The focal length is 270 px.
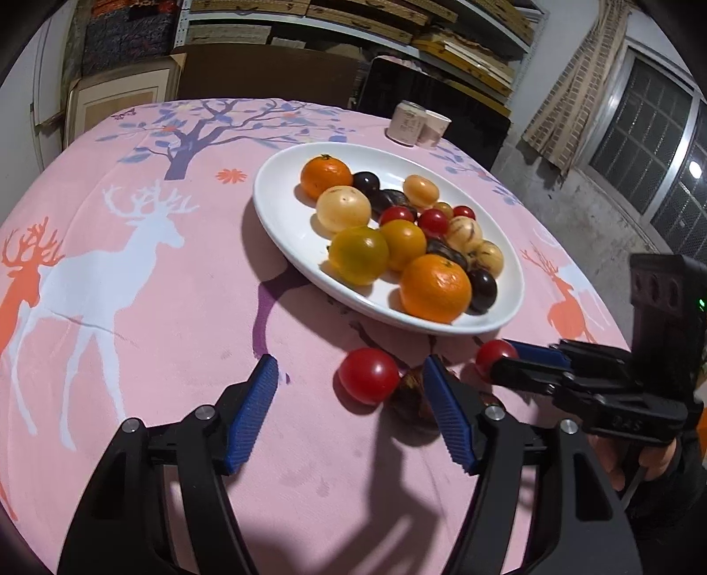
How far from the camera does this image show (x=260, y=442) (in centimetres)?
11.0

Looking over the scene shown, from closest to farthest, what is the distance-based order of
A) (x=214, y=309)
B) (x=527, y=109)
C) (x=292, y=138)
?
(x=214, y=309), (x=292, y=138), (x=527, y=109)

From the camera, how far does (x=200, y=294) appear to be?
150 millimetres

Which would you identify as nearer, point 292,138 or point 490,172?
point 292,138

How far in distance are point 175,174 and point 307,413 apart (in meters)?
0.259

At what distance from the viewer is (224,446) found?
0.063 metres

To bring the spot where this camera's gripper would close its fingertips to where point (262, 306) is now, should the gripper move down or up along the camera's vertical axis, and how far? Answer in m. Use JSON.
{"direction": "up", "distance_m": 0.026}

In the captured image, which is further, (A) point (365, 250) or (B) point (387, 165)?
(B) point (387, 165)

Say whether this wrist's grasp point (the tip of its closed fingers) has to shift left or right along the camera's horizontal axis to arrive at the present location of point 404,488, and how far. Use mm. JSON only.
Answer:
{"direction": "right", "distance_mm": 29}

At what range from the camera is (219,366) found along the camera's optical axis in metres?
0.127

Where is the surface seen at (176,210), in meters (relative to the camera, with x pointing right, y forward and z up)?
(-0.146, 0.189, 0.068)

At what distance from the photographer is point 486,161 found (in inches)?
58.77

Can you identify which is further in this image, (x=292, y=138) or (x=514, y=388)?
(x=292, y=138)

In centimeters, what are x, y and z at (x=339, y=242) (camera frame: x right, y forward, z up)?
(-0.6, 16.3, 3.0)

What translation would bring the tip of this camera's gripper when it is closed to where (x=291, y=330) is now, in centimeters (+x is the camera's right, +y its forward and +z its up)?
(-3.4, 2.5, 1.2)

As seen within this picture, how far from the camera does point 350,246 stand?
0.160m

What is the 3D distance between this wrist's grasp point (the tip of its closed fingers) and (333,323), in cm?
4.1

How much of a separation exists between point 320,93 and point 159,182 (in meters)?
1.199

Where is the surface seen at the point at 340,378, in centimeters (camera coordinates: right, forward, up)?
(-0.5, 13.6, -4.5)

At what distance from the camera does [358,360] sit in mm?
134

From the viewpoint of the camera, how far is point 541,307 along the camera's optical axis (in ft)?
0.849

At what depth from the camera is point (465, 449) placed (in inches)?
2.56

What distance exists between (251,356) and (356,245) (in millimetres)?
87

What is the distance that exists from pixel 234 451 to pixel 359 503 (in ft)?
0.254

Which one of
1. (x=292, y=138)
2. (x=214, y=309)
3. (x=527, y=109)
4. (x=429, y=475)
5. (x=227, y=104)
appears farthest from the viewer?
(x=527, y=109)

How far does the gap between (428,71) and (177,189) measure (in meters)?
1.581

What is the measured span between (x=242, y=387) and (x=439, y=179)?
32.2cm
